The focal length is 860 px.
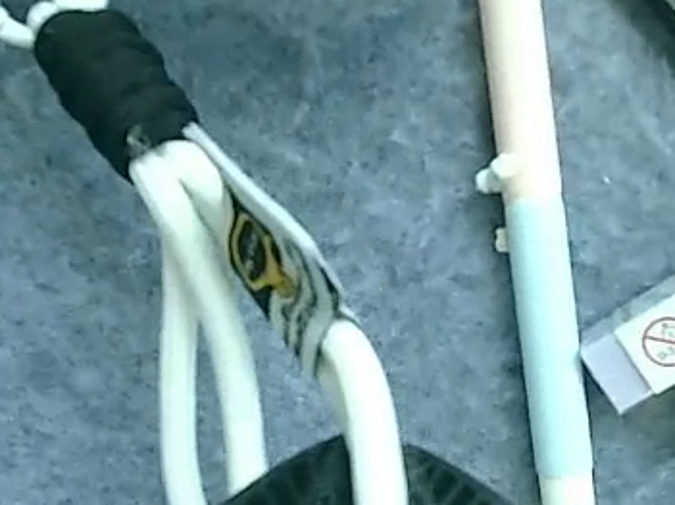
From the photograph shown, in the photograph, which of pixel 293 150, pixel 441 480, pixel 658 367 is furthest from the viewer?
pixel 293 150

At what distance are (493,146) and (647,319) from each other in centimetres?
4.7

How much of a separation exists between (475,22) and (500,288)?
0.179ft

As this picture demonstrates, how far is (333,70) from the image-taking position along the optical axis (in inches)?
7.04

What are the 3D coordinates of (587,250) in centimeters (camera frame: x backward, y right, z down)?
(-17.6, 5.2, -0.1)

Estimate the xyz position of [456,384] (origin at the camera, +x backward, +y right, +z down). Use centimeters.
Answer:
(-18.0, 2.5, 2.8)

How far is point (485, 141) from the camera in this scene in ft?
0.580

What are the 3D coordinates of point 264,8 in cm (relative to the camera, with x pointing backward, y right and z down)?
(-18.0, -1.4, -4.9)

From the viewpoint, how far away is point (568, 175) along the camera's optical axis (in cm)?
17.6

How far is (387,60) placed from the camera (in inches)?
6.99

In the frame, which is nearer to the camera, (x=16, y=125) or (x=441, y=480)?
(x=441, y=480)

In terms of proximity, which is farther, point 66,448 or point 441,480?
point 66,448

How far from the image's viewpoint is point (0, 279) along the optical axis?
0.619ft

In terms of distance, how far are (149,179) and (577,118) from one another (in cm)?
8.9

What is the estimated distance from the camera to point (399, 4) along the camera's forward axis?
17.7cm

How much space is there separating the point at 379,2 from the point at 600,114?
5.0cm

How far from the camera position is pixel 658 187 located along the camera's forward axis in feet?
0.570

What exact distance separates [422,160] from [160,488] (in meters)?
0.089

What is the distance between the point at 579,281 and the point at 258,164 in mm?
71

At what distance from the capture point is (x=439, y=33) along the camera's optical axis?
0.176m

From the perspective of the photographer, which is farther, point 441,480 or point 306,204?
point 306,204

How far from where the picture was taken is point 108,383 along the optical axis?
18.8 cm

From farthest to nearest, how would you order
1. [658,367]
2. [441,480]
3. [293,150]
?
[293,150] > [658,367] > [441,480]
